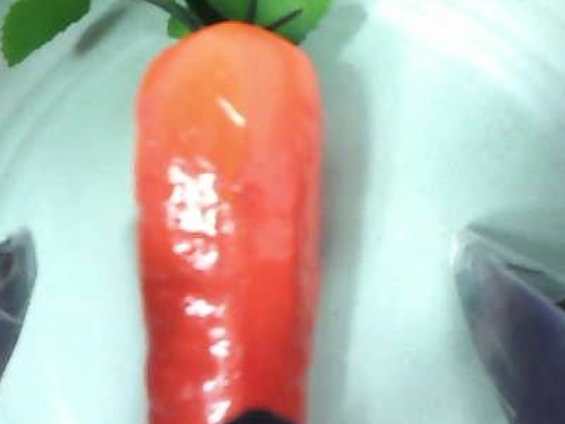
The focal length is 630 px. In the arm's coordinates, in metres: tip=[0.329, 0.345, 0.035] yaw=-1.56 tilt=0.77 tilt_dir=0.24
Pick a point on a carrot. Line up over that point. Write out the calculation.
Carrot: pixel (228, 213)
Going straight down, the gripper lands at: (246, 248)
Error right in the image: about 0.001 m
Error up in the image: about 0.002 m
Image right, in the arm's axes = (cos(yaw), sin(yaw)) = (cos(-1.56), sin(-1.56)) = (0.011, -1.000)
Image up, in the arm's axes = (-sin(yaw), cos(yaw)) = (1.000, 0.011)
Move = error right * image right + error up * image up = 0.001 * (0.011, -1.000) + 0.002 * (1.000, 0.011) = (0.002, -0.001) m
Target = tip + move = (0.329, 0.345) + (0.002, -0.001) = (0.331, 0.344) m
Length of the move = sqrt(0.002^2 + (-0.001)^2) = 0.002 m
Lined up to begin with (within 0.02 m)? 0.002 < 0.02, so yes
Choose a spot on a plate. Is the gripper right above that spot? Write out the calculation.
Plate: pixel (488, 45)
Going straight down, the gripper lands at: (246, 248)
Error right in the image: about 0.054 m
Error up in the image: about 0.045 m
Image right, in the arm's axes = (cos(yaw), sin(yaw)) = (cos(-1.56), sin(-1.56)) = (0.011, -1.000)
Image up, in the arm's axes = (-sin(yaw), cos(yaw)) = (1.000, 0.011)
Move = error right * image right + error up * image up = 0.054 * (0.011, -1.000) + 0.045 * (1.000, 0.011) = (0.046, -0.054) m
Target = tip + move = (0.329, 0.345) + (0.046, -0.054) = (0.375, 0.291) m
Length of the move = sqrt(0.046^2 + (-0.054)^2) = 0.071 m
Lined up (within 0.02 m)? 0.071 >= 0.02, so no
